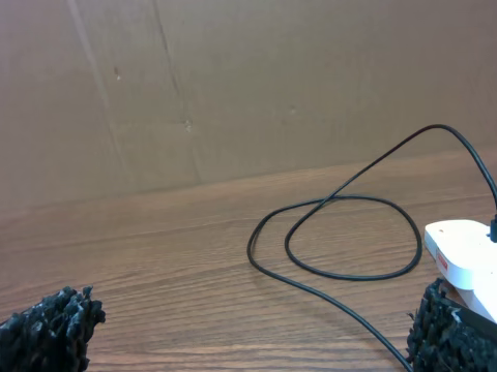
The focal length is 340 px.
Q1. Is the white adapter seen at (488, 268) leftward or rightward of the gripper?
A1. Right

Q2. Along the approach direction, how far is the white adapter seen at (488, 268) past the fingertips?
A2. Approximately 14.9 cm

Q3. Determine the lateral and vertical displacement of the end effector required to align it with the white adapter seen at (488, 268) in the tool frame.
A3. 18.9 cm to the right, then 10.4 cm down

